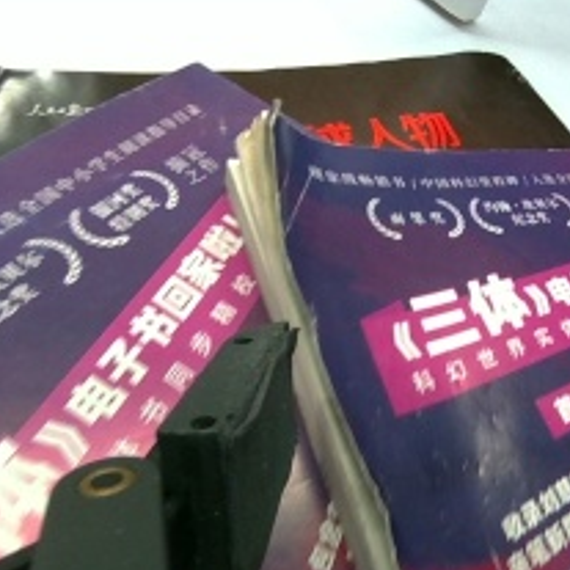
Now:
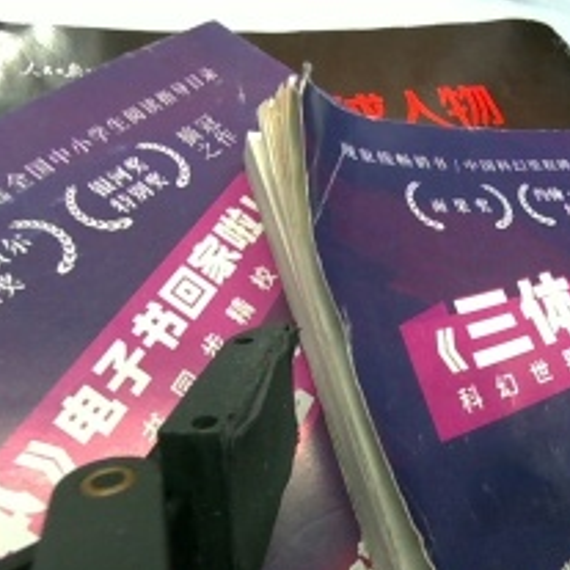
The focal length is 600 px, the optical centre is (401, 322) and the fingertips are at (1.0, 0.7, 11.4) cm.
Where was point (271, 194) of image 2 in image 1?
[248, 212]
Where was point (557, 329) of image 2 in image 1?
[502, 322]
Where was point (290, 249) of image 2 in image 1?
[265, 258]
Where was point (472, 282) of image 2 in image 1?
[426, 283]
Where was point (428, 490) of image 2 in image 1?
[383, 455]
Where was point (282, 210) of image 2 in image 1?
[258, 226]
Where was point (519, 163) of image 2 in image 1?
[471, 180]
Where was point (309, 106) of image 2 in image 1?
[280, 135]
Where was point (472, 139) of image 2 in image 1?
[428, 160]
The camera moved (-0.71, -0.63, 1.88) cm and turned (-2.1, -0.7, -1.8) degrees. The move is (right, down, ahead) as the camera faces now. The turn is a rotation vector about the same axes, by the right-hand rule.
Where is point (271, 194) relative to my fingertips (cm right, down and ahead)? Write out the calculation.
In image 1: (248, 212)
Lens distortion: small, but the shift is too small to rely on once the turn is undone
Depth ≈ 12.8 cm
Right of the camera = (x − centre x) × depth / focal length = (271 − 401) × 12.8 / 600 = -2.8 cm
Down from the camera = (y − centre y) × depth / focal length = (194 − 322) × 12.8 / 600 = -2.7 cm
Offset = (right, down, depth) − fingertips = (-2.8, -2.7, 12.8) − (1.0, 0.7, 11.4) = (-3.8, -3.4, 1.4) cm
Would the fingertips close on that exact spot? no
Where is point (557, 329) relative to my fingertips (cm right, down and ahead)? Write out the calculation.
In image 1: (502, 322)
Lens distortion: small
Corrected for the turn = (502, 322) rotated by (2.1, 0.7, 1.8) degrees = (510, 303)
Parallax in x = 510 − 557 = -47 px
Pixels from centre = 510 − 401 = 109 px
Depth = (focal length × move right − pixels from centre × move ahead) / parallax = (600 × (-0.71) − 109 × 1.88) / (-47) = (-426 − 204.92) / (-47) = -630.92 / (-47) = 13.4 cm
Right of the camera = (x − centre x) × depth / focal length = (557 − 401) × 13.4 / 600 = 3.5 cm
Down from the camera = (y − centre y) × depth / focal length = (329 − 322) × 13.4 / 600 = 0.2 cm
Offset = (right, down, depth) − fingertips = (3.5, 0.2, 13.4) − (1.0, 0.7, 11.4) = (2.5, -0.5, 2.0) cm
Would the fingertips close on that exact spot? no
